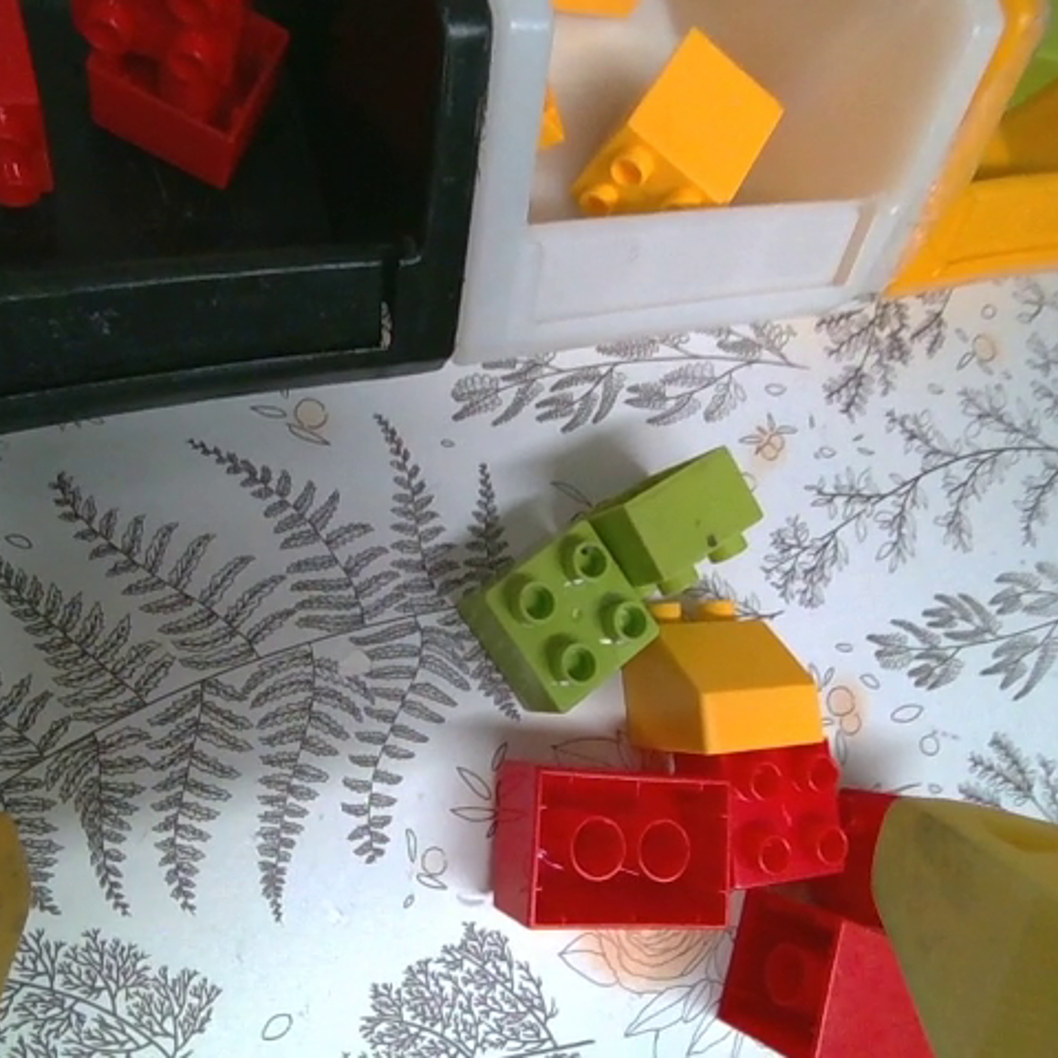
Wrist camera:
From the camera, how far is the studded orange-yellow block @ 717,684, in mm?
186 millimeters.
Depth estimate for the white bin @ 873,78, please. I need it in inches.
Somewhere near 7.8 inches.
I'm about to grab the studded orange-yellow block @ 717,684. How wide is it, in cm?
About 4.2 centimeters.
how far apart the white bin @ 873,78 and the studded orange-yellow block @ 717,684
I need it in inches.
About 5.7 inches.
